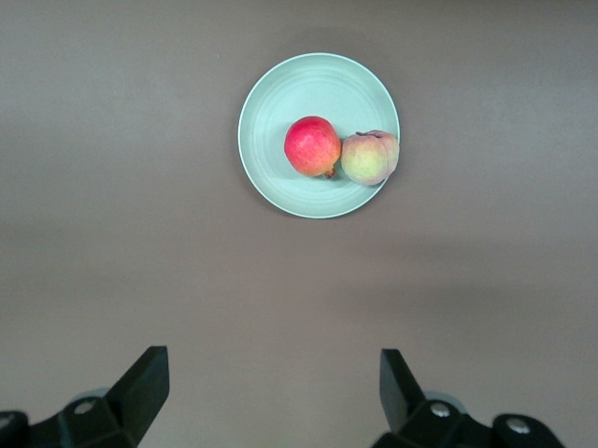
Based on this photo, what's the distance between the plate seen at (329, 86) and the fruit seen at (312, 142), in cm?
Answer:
10.5 cm
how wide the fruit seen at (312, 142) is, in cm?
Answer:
7.5 cm
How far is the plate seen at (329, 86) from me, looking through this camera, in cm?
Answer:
51.1 cm
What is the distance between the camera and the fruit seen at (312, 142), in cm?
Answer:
46.5 cm
